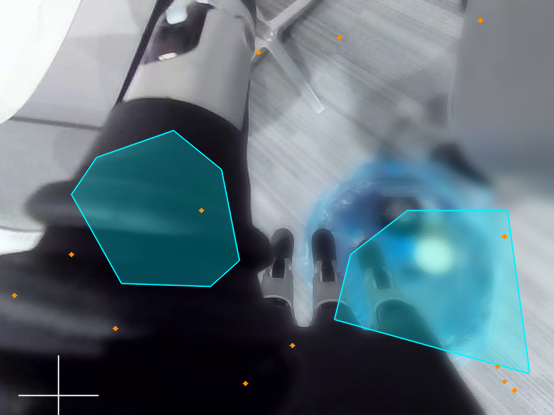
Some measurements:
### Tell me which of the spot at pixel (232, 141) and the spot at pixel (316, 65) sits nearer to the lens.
spot at pixel (232, 141)

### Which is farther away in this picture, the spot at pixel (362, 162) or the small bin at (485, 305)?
spot at pixel (362, 162)

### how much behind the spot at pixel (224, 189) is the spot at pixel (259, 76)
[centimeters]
66.1

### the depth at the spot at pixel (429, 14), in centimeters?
53.7

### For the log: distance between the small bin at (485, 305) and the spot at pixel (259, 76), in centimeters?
66.6

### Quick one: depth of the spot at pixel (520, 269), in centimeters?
49.8

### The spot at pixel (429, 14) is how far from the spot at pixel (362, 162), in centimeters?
30.6

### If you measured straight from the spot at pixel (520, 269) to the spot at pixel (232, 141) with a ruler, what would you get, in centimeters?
61.6

